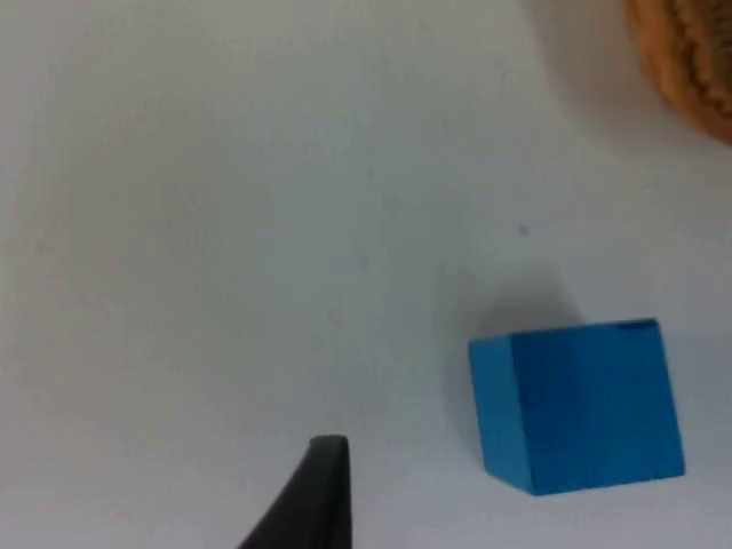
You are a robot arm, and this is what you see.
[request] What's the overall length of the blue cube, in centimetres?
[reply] 6.6
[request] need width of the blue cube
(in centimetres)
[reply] 4.7
